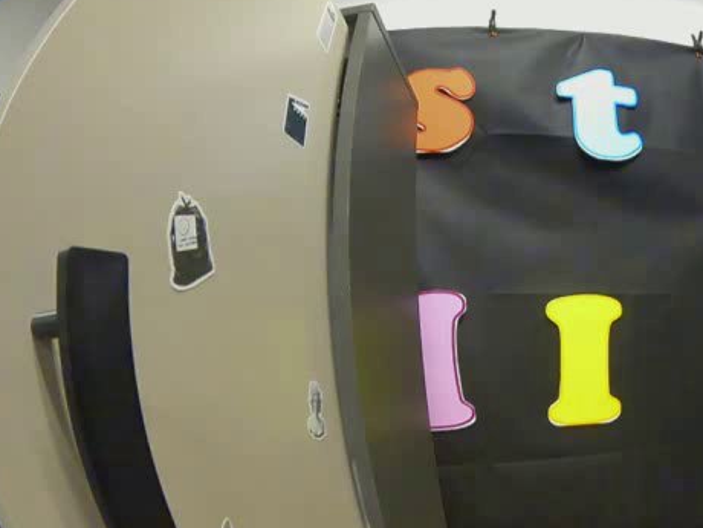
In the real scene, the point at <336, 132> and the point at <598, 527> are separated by 43.6 cm, point to point.
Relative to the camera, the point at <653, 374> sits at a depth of 36.5 cm.
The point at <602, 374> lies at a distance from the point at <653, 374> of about 5.0 cm.
